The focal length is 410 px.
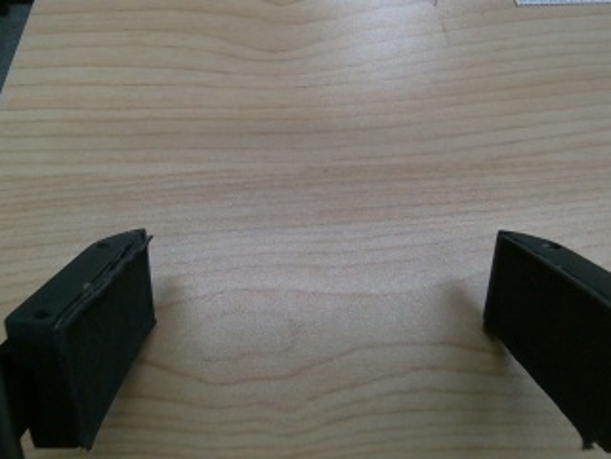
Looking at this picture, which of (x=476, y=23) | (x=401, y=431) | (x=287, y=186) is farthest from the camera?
(x=476, y=23)

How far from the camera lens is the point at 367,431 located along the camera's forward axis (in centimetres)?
9.5

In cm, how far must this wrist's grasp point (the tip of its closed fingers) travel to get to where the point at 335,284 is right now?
0.9

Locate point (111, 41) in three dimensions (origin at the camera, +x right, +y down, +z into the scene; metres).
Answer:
(-0.069, -0.067, 0.143)

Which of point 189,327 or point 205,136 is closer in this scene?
point 189,327

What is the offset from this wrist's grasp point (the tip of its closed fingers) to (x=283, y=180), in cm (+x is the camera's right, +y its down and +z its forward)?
(-1.0, -2.1, 0.9)

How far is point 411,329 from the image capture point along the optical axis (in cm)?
10.6

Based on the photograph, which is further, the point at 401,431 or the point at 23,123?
the point at 23,123

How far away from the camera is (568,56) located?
0.15 m

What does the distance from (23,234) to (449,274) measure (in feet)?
0.39

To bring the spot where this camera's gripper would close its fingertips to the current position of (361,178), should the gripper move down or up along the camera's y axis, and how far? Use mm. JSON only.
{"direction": "up", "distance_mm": 21}

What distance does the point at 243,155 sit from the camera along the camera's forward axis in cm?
12.5

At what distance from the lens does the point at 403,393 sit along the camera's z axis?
99 mm

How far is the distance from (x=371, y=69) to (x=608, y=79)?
7.9 cm

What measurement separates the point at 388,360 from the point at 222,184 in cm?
6.6

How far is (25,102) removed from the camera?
13.0cm

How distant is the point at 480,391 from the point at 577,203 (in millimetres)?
64

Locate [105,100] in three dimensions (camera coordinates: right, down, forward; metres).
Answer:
(-0.066, -0.042, 0.131)

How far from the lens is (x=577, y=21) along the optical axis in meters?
0.16

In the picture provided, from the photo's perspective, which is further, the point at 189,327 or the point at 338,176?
the point at 338,176

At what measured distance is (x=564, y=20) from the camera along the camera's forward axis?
0.16m

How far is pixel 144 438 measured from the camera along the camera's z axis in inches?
3.59

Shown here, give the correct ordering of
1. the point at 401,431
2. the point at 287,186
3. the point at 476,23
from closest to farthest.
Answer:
the point at 401,431, the point at 287,186, the point at 476,23

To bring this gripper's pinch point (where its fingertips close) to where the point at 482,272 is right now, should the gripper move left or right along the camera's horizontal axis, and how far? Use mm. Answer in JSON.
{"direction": "right", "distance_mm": 43}

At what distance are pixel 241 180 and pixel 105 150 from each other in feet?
0.14

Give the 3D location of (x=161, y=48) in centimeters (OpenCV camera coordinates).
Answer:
(-5.1, -6.4, 14.2)
